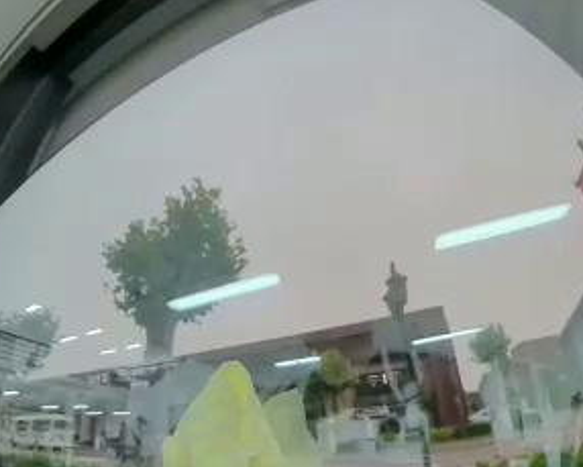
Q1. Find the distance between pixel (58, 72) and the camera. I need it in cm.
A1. 101.5cm

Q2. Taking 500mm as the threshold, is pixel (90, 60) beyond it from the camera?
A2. Yes

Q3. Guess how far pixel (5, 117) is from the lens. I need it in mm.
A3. 745mm

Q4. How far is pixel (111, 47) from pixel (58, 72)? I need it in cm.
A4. 26.1cm

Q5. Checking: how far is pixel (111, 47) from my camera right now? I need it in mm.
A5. 997mm

